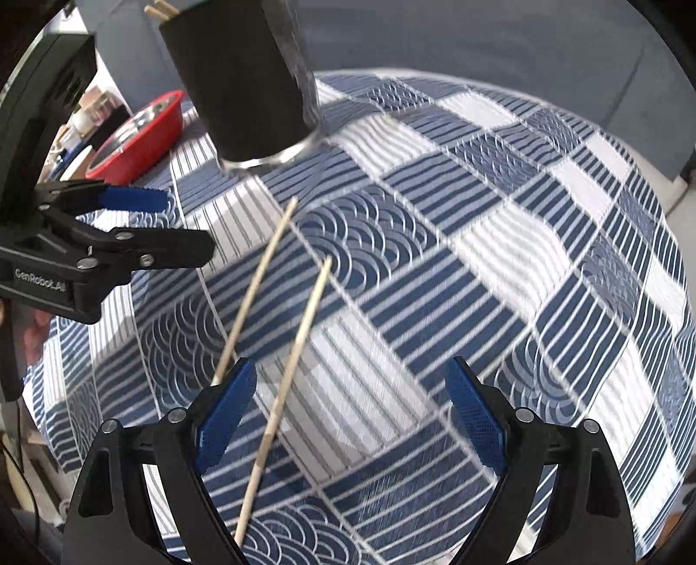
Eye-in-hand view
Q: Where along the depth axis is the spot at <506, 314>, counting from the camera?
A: Somewhere near 13.6 cm.
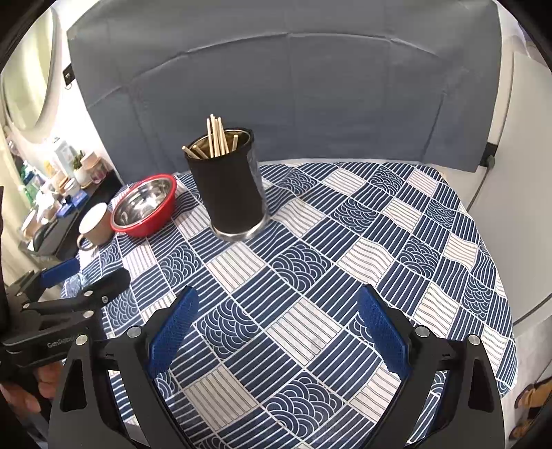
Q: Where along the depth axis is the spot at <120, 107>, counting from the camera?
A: Somewhere near 37.5 cm.
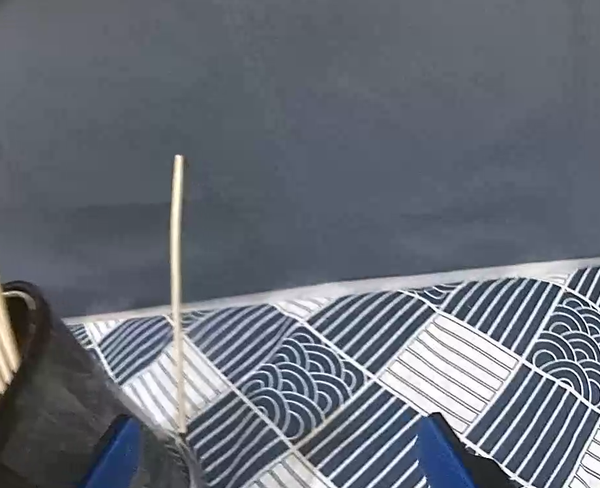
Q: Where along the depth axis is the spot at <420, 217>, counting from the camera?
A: Somewhere near 27.6 cm.
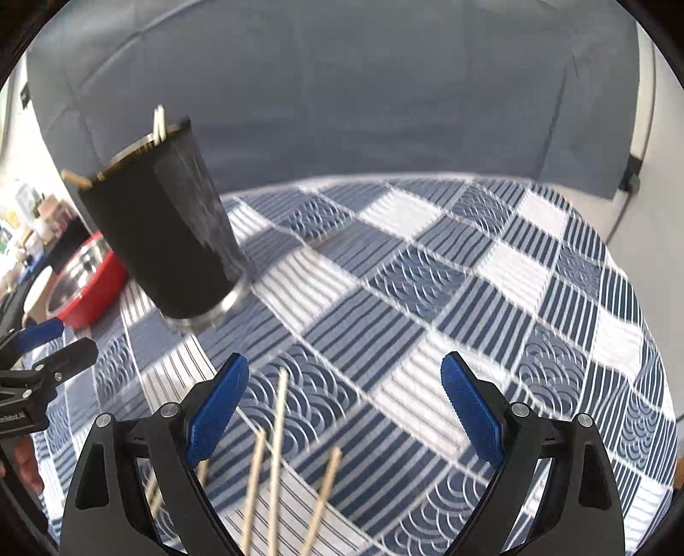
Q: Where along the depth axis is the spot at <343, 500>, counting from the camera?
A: Somewhere near 12.2 cm.
